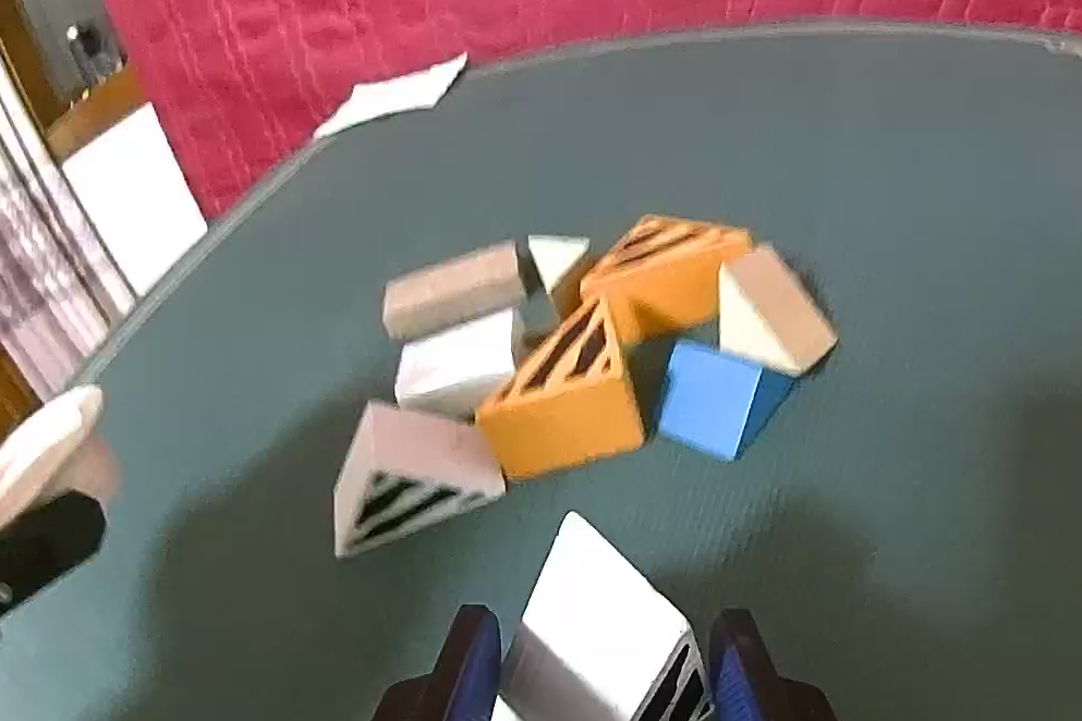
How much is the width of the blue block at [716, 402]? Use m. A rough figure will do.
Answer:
Somewhere near 0.03 m.
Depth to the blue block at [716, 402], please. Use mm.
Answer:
Maybe 179 mm.
